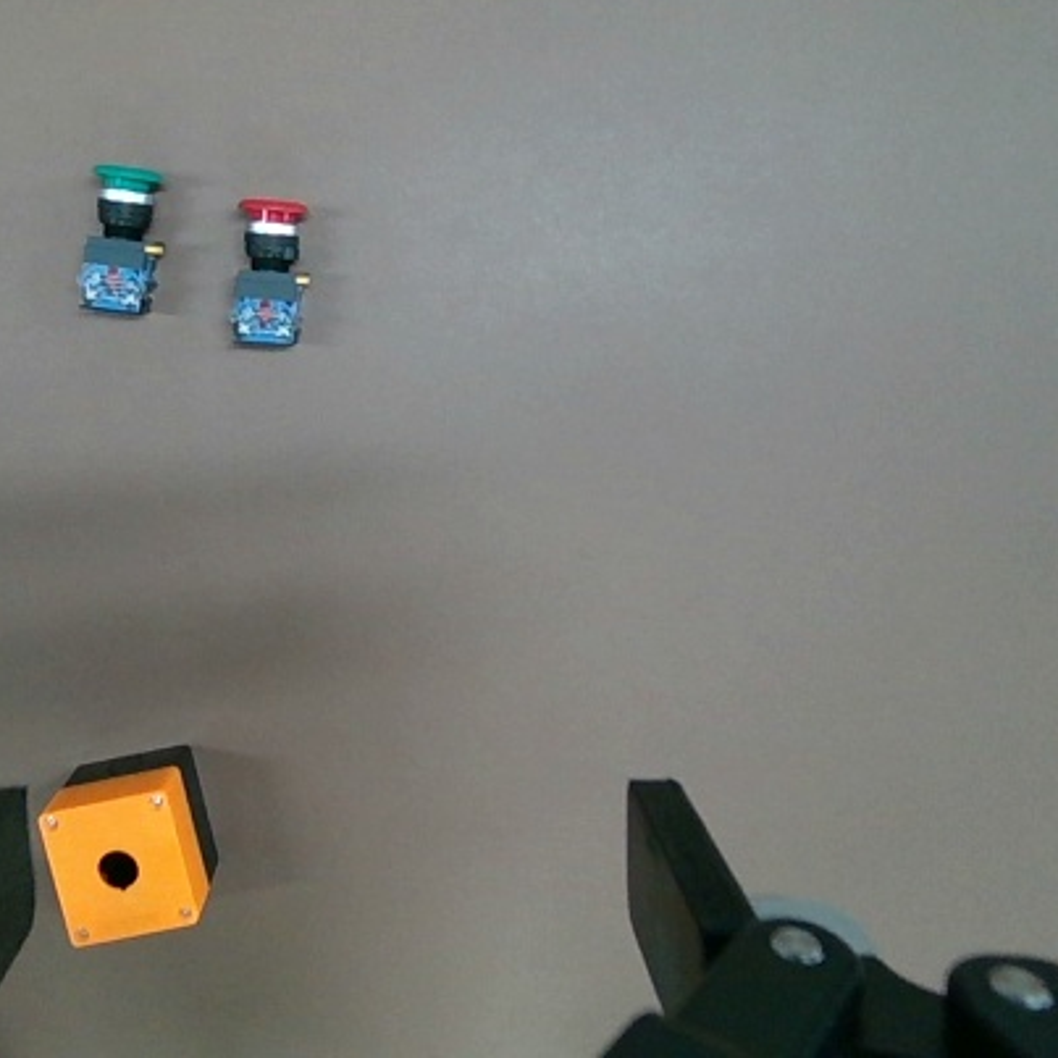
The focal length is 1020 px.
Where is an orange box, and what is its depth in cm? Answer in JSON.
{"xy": [124, 828], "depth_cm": 54.5}
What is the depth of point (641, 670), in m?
0.596
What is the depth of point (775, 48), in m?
0.557
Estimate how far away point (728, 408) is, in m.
0.579
